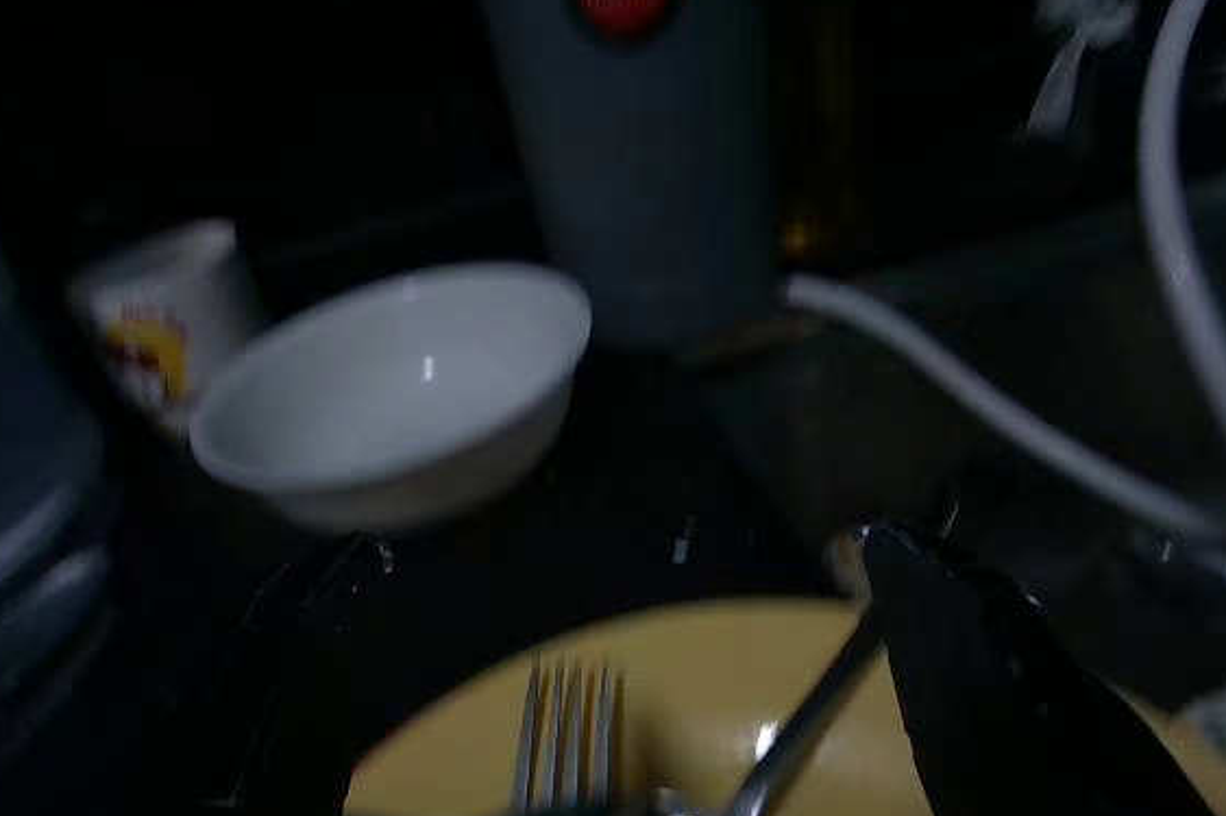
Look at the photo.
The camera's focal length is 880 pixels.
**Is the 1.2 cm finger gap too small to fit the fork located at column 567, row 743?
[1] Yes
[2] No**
1

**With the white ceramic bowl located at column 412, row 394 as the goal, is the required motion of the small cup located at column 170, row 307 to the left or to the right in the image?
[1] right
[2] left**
1

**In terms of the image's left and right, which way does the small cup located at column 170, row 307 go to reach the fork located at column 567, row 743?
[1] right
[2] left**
1

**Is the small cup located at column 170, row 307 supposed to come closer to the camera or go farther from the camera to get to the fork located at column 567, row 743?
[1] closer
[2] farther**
1

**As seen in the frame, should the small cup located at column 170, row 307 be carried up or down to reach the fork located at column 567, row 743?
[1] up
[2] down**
2

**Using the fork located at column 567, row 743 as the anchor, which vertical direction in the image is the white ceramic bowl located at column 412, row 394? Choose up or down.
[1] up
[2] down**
1

